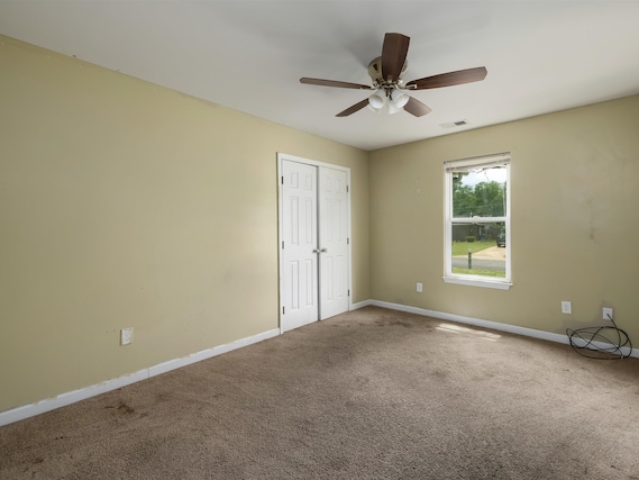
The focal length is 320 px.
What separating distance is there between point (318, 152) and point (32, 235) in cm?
307

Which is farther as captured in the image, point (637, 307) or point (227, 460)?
point (637, 307)

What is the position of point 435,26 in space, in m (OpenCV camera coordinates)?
(0.72, -1.33, 1.99)

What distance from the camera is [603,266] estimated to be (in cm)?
314

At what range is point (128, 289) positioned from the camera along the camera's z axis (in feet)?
8.85

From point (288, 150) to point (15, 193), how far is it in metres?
2.53

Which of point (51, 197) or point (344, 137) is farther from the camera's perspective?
point (344, 137)

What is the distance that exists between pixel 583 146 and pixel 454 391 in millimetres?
2816

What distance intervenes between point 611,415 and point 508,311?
1784 mm

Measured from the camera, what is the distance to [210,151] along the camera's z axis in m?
3.25

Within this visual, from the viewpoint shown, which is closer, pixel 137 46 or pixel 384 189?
pixel 137 46

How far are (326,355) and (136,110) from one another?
276 cm

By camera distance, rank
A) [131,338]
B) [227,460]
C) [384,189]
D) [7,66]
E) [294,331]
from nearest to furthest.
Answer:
[227,460]
[7,66]
[131,338]
[294,331]
[384,189]

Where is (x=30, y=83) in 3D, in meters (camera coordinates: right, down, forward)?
(-1.95, -1.06, 2.27)

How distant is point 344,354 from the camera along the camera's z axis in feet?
10.5

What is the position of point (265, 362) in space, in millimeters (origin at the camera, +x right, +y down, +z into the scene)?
(-500, 1149, 3061)

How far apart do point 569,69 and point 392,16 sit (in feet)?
5.38

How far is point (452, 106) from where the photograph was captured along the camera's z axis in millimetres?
3207

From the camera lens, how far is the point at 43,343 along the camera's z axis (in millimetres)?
2307

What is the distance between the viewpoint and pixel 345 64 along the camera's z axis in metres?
2.44

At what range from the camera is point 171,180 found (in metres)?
2.97

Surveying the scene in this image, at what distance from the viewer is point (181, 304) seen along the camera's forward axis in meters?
3.03

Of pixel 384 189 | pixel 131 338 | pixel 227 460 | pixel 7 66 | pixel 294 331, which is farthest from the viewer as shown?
pixel 384 189
